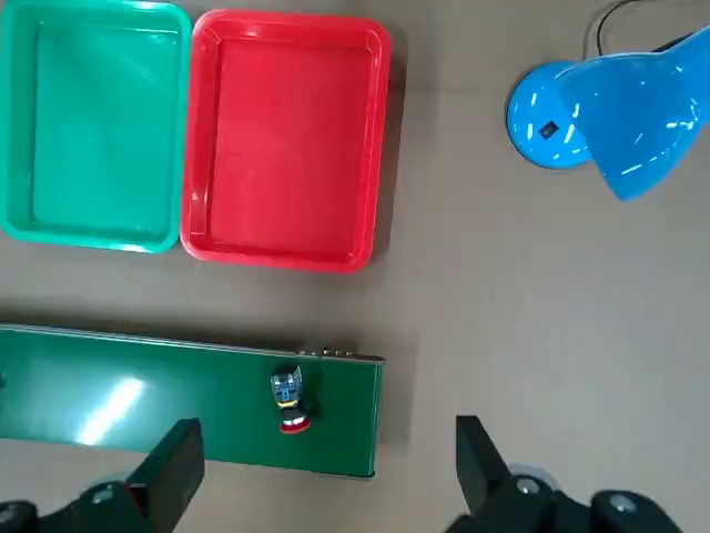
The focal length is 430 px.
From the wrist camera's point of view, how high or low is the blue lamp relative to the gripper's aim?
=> 143 mm up
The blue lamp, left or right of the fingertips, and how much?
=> 187 mm right
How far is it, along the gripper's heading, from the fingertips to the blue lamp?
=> 146 mm
